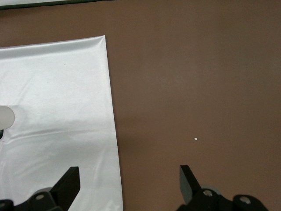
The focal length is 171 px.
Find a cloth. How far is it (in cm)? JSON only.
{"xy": [57, 96], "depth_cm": 62.5}
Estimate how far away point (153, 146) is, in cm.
63.7
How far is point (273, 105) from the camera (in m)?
0.623
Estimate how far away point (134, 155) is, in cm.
63.9
